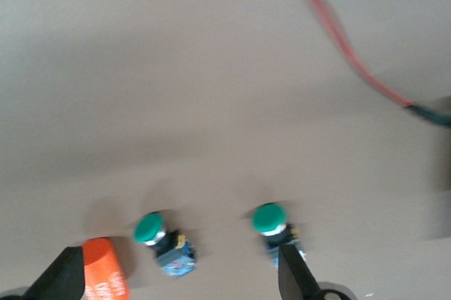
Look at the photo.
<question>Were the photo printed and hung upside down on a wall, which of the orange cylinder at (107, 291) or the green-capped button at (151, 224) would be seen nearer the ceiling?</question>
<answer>The orange cylinder</answer>
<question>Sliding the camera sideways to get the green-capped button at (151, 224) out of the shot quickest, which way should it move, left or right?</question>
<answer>Right</answer>
